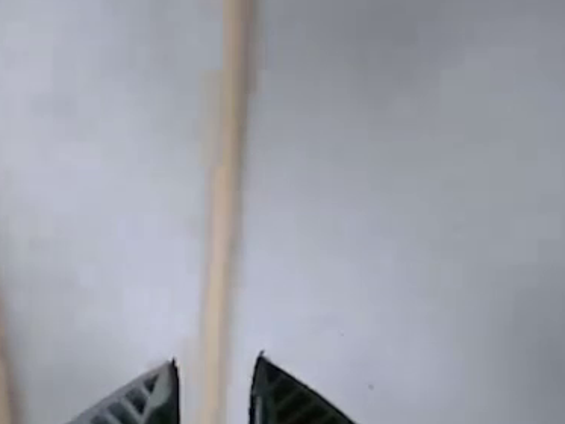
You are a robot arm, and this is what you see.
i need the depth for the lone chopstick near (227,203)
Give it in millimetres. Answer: 149 mm
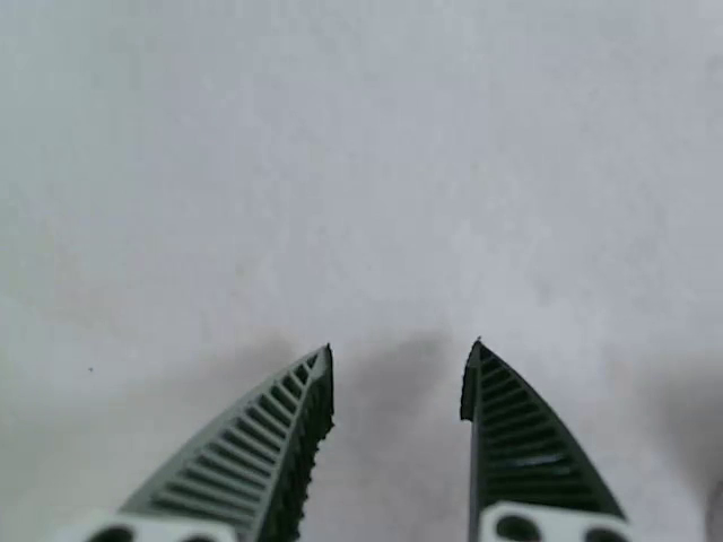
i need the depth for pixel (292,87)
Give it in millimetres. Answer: 136 mm
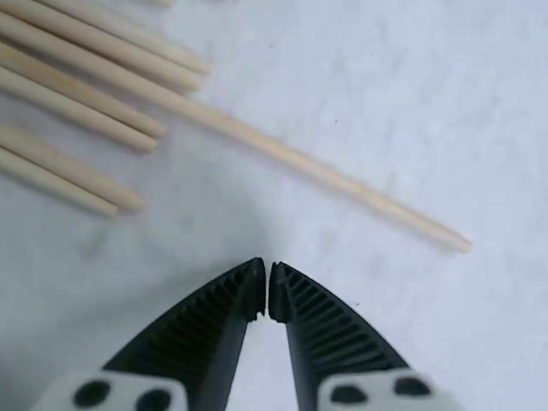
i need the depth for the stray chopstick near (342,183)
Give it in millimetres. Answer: 154 mm
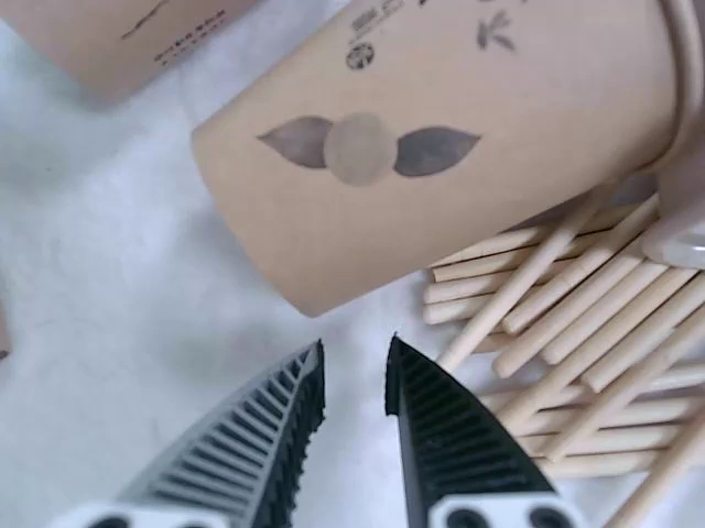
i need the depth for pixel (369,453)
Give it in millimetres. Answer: 136 mm
